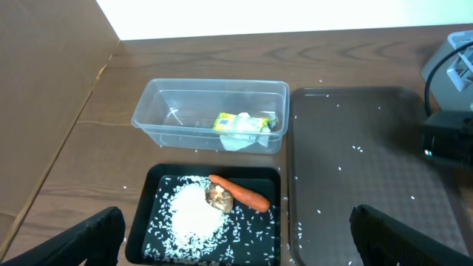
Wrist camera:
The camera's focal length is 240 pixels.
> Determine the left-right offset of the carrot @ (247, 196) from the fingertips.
right 0.017 metres
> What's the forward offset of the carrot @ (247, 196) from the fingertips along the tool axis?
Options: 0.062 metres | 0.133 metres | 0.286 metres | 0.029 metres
0.286 metres
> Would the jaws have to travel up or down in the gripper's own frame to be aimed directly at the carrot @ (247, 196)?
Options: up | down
down
